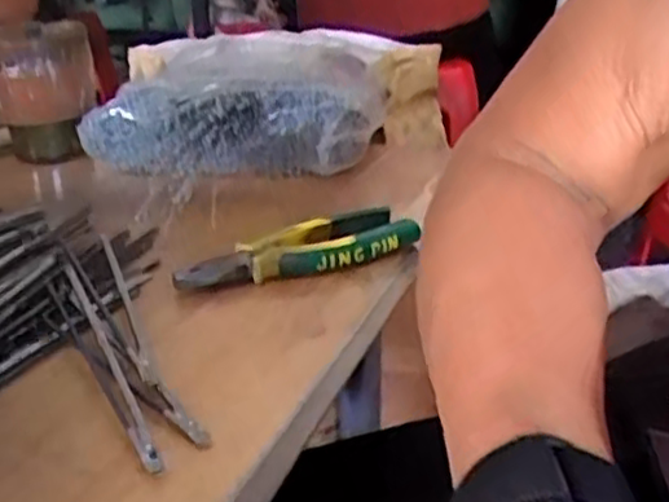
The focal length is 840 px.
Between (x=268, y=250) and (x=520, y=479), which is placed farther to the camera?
(x=268, y=250)

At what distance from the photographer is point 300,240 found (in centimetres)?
53.2

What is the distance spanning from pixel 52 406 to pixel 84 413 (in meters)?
0.02

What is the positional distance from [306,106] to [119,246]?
193 millimetres

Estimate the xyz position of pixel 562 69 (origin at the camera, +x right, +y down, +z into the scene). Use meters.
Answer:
(0.084, -0.067, 0.315)

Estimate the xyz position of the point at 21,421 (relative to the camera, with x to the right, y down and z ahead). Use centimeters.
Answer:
(-14.0, 7.6, 37.0)

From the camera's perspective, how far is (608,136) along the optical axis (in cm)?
30.3

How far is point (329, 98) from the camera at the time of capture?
0.65 meters

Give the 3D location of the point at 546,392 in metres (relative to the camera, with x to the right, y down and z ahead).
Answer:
(0.059, 0.039, 0.236)

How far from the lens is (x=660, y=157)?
1.039 feet

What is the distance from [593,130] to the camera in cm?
30.4

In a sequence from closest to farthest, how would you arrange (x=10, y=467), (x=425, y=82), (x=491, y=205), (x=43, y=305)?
(x=491, y=205), (x=10, y=467), (x=43, y=305), (x=425, y=82)

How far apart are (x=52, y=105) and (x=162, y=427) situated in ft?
1.65

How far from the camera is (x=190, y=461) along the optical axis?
346 millimetres

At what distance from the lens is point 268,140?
0.66 m

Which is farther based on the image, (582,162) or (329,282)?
(329,282)

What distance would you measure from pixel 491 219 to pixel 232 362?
0.579ft

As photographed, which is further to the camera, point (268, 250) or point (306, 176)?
point (306, 176)

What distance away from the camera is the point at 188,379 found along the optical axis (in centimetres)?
40.2

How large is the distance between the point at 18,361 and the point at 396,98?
1.716ft

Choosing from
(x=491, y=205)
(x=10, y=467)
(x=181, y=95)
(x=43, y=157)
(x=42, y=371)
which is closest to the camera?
(x=491, y=205)

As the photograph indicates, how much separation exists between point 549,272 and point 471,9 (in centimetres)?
181.9

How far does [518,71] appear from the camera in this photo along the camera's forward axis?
34.1 centimetres
